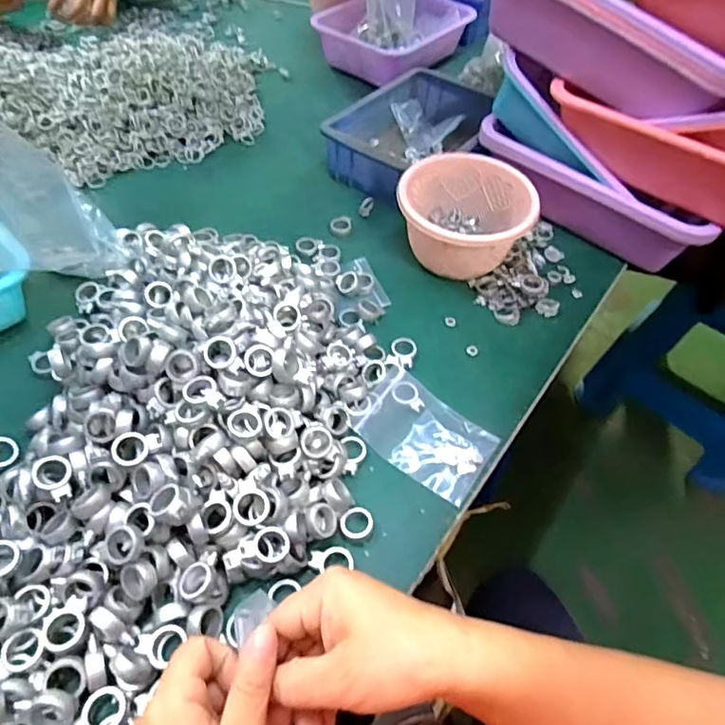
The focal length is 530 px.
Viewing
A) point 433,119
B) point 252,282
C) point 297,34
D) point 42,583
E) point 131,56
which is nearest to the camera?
point 42,583

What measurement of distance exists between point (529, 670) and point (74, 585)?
29.7cm

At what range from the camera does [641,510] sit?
1182mm

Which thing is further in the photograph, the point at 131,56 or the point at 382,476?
the point at 131,56

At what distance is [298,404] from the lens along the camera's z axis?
44.5cm

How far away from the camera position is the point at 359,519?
42.8 centimetres

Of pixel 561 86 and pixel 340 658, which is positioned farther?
pixel 561 86

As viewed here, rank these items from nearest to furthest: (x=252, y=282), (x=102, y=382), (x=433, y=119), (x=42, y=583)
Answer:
1. (x=42, y=583)
2. (x=102, y=382)
3. (x=252, y=282)
4. (x=433, y=119)

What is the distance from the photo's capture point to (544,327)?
1.883ft

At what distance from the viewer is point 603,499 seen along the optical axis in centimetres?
120.9

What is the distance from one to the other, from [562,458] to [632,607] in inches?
13.00

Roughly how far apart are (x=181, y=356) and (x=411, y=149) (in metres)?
0.513

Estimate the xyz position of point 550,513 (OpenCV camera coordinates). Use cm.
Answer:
(42.8, 34.4, 121.1)

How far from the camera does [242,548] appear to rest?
14.72 inches

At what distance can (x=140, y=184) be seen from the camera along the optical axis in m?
0.694

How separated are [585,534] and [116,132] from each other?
3.847ft

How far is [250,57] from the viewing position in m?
0.895

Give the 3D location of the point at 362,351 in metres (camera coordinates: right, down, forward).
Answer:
(0.000, -0.011, 0.528)

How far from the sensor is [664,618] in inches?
43.04

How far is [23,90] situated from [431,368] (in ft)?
2.065

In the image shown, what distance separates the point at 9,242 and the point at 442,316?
0.433m

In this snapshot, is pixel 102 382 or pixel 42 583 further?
pixel 102 382

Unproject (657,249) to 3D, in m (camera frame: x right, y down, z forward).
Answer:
(0.331, -0.127, 0.599)
